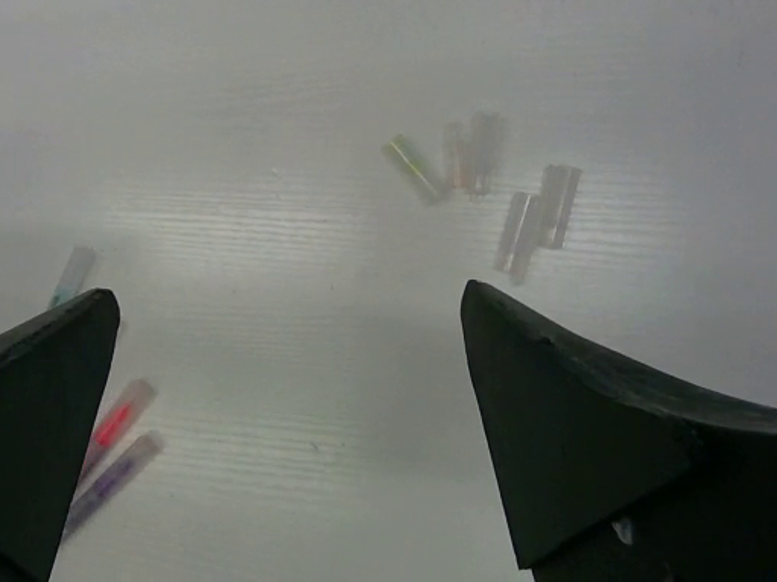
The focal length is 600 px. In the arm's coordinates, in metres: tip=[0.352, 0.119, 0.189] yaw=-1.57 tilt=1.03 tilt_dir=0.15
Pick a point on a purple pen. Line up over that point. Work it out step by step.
Purple pen: at (148, 445)
Spot straight below the gripper: (375, 302)
Gap right in the picture ~ -0.127 m
Gap up in the picture ~ -0.077 m
Picture right, in the arm's axes = (cos(yaw), sin(yaw)) = (cos(-1.57), sin(-1.57)) = (0.001, -1.000)
Picture up, in the arm's axes = (-sin(yaw), cos(yaw)) = (1.000, 0.001)
Move = gap right * picture right + gap up * picture up = -0.127 * (0.001, -1.000) + (-0.077) * (1.000, 0.001) = (-0.077, 0.127) m
New position = tip + move = (0.352, 0.119) + (-0.077, 0.127) = (0.275, 0.246) m
Length of the move = sqrt((-0.077)**2 + 0.127**2) = 0.149 m
Lined up before the move (within 0.02 m)? 0.149 >= 0.02, so no
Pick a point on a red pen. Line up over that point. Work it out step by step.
Red pen: at (134, 398)
Spot straight below the gripper: (375, 302)
Gap right in the picture ~ -0.135 m
Gap up in the picture ~ -0.052 m
Picture right, in the arm's axes = (cos(yaw), sin(yaw)) = (cos(-1.57), sin(-1.57)) = (0.001, -1.000)
Picture up, in the arm's axes = (-sin(yaw), cos(yaw)) = (1.000, 0.001)
Move = gap right * picture right + gap up * picture up = -0.135 * (0.001, -1.000) + (-0.052) * (1.000, 0.001) = (-0.052, 0.135) m
New position = tip + move = (0.352, 0.119) + (-0.052, 0.135) = (0.300, 0.254) m
Length of the move = sqrt((-0.052)**2 + 0.135**2) = 0.145 m
Lined up before the move (within 0.02 m)? 0.145 >= 0.02, so no
